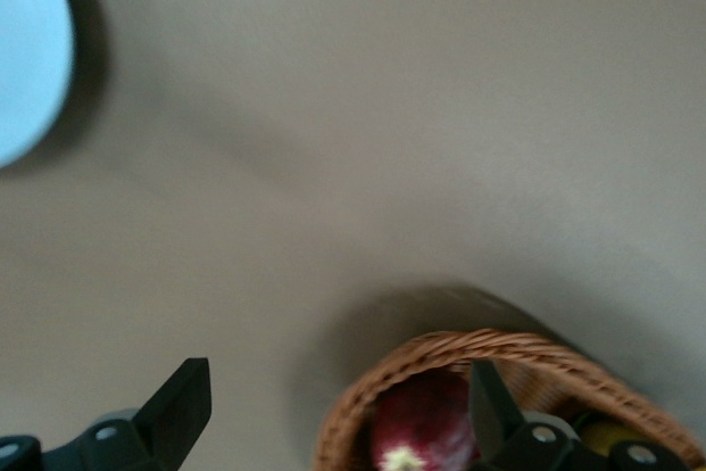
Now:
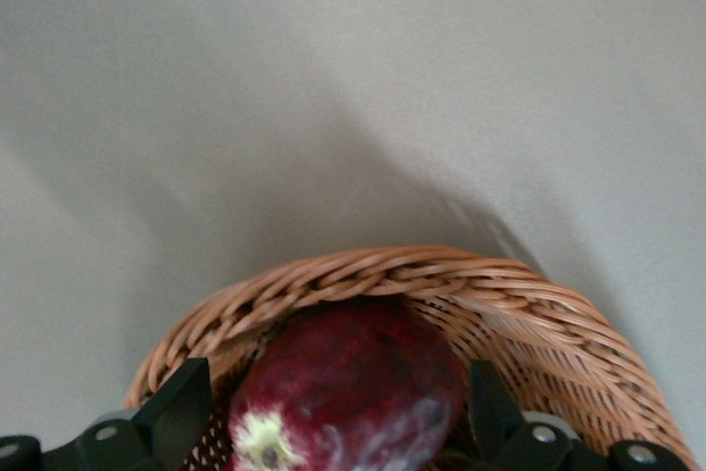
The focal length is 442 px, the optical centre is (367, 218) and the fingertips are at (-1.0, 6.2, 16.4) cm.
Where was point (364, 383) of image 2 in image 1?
[439, 417]
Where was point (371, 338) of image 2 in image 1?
[431, 393]
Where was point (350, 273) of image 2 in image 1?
[404, 365]
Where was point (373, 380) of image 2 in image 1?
[442, 414]
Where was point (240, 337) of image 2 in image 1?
[359, 414]
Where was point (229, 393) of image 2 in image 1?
[361, 442]
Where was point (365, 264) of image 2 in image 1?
[410, 358]
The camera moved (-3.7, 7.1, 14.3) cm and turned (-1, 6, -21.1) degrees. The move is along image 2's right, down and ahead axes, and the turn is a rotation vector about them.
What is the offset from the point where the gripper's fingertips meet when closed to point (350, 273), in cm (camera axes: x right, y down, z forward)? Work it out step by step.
Same point in image 1: (404, 365)
Lens distortion: small
Without the rotation = (404, 365) rotated by (1, -6, 21.1) degrees = (305, 352)
Disparity in y = 352 - 273 = 79 px
Pixels from centre = 352 - 218 = 134 px
Depth = (focal length · move down - pixels from centre · move ahead) / disparity = (442 · 7.1 - 134 · 14.3) / 79 = (3138.2 - 1916.2) / 79 = 1222 / 79 = 15.5 cm
Right of the camera = (x - centre x) · depth / focal length = (350 - 367) · 15.5 / 442 = -0.6 cm
Down from the camera = (y - centre y) · depth / focal length = (273 - 218) · 15.5 / 442 = 1.9 cm
Offset = (right, down, depth) - fingertips = (-0.6, 1.9, 15.5) - (-1.0, 6.2, 16.4) = (0.4, -4.3, -0.9) cm
Would closing now pinch that exact spot? no
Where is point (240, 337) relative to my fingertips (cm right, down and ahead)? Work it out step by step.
Same point in image 1: (359, 414)
Lens distortion: small
Without the rotation = (359, 414) rotated by (1, -6, 21.1) degrees = (244, 383)
Disparity in y = 383 - 337 = 46 px
Pixels from centre = 383 - 218 = 165 px
Depth = (focal length · move down - pixels from centre · move ahead) / disparity = (442 · 7.1 - 165 · 14.3) / 46 = (3138.2 - 2359.5) / 46 = 778.7 / 46 = 16.9 cm
Right of the camera = (x - centre x) · depth / focal length = (240 - 367) · 16.9 / 442 = -4.9 cm
Down from the camera = (y - centre y) · depth / focal length = (337 - 218) · 16.9 / 442 = 4.5 cm
Offset = (right, down, depth) - fingertips = (-4.9, 4.5, 16.9) - (-1.0, 6.2, 16.4) = (-3.9, -1.7, 0.5) cm
Would closing now pinch that exact spot? maybe
